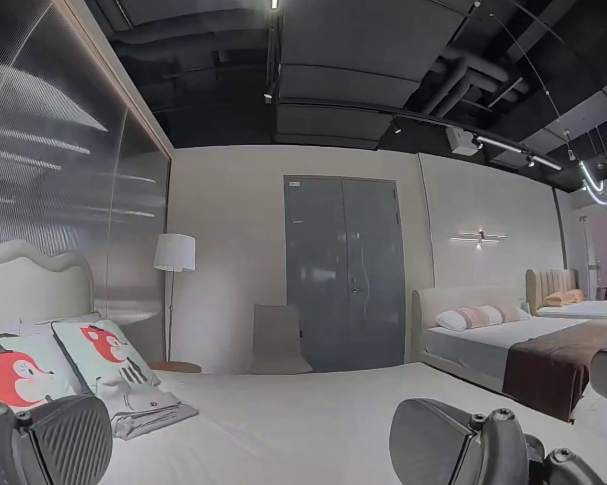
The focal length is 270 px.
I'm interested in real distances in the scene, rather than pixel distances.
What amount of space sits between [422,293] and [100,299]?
3231 millimetres

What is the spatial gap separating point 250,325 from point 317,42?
9.108ft

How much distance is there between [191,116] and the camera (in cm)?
322.5

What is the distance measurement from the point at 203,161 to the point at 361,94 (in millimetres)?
1980

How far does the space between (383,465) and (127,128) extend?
2695 mm

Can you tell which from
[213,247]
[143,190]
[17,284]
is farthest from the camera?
[213,247]

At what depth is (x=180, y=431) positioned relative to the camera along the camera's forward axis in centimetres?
62.9

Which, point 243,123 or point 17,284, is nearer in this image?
point 17,284

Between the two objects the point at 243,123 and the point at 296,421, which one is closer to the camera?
the point at 296,421

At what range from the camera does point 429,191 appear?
348.6 cm

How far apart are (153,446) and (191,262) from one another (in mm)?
1848

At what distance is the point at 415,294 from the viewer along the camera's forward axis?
10.190 feet

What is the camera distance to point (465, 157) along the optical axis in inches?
149.05

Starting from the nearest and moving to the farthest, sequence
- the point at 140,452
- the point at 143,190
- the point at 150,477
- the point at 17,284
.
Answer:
the point at 150,477 < the point at 140,452 < the point at 17,284 < the point at 143,190

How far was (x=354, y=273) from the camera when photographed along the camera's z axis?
10.279ft

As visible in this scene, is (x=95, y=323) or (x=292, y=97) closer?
(x=95, y=323)

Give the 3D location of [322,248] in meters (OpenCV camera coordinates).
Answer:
(0.224, 0.060, 3.131)

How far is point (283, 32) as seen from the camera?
5.509 feet

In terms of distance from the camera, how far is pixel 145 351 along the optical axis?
204.6cm

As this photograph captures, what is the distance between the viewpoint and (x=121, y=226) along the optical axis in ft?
5.97

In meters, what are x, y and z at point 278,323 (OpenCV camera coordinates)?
(-0.192, 0.657, 2.150)

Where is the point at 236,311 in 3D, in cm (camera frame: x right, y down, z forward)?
(-72.2, 75.1, 282.5)

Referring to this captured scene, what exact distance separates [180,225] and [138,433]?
2649 mm
